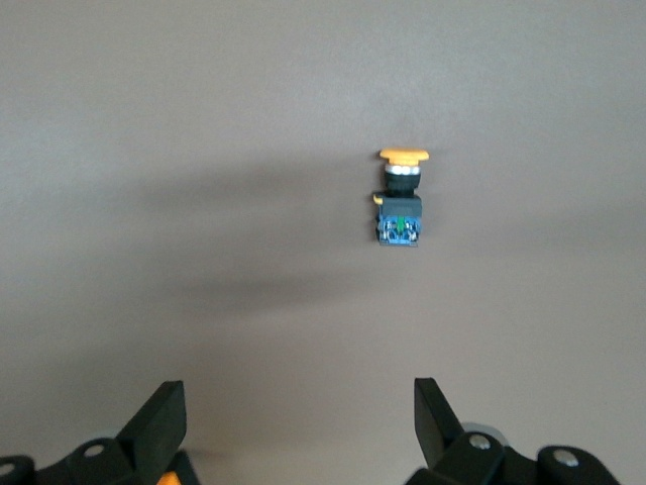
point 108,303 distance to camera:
37cm
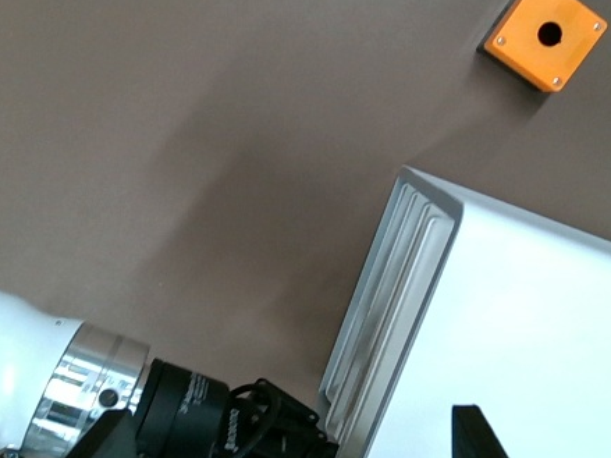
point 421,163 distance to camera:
56cm
